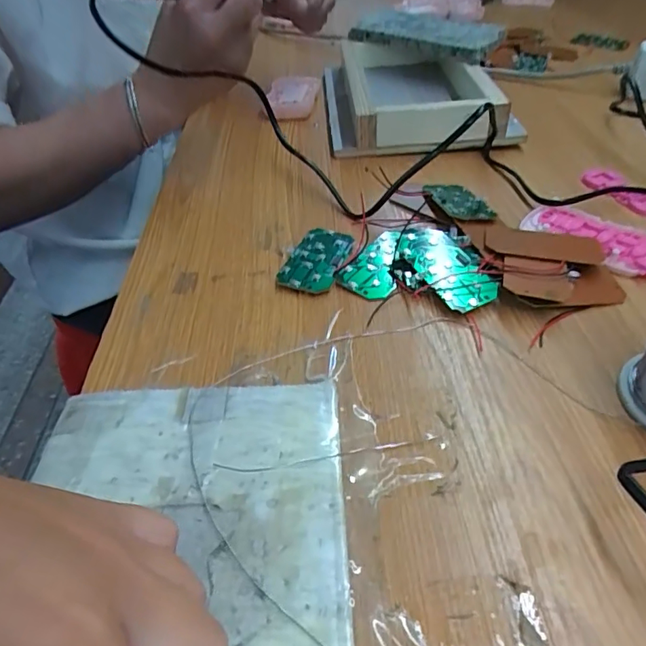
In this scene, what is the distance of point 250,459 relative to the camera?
235mm

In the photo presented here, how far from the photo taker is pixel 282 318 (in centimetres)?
31.6

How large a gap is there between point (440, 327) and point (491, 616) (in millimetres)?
159

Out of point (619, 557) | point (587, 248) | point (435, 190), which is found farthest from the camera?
point (435, 190)

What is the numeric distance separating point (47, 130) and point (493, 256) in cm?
36.4

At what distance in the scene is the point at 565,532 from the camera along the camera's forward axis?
210 mm

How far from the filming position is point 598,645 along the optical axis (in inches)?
7.13

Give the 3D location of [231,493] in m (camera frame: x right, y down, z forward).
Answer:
(-0.040, 0.075, 0.222)

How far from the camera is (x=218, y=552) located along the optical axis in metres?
0.204

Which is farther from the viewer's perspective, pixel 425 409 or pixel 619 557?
pixel 425 409

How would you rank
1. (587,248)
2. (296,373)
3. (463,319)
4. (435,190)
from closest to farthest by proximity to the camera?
(296,373)
(463,319)
(587,248)
(435,190)

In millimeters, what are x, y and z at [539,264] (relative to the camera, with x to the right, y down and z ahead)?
(139, -38, 325)

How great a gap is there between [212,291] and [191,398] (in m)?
0.100

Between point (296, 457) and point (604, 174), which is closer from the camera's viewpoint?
point (296, 457)

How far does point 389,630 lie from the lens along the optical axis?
0.607ft

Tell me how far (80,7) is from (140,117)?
12.5 centimetres

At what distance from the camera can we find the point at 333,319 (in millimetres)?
314

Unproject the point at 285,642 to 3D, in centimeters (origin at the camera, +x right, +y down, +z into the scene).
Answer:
(-1.3, 11.3, 17.9)

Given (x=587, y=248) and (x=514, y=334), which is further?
(x=587, y=248)

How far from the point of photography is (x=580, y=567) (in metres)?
0.200

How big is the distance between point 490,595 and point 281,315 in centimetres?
18.9

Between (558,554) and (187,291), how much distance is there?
0.256m

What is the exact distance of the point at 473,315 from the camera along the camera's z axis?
311 millimetres
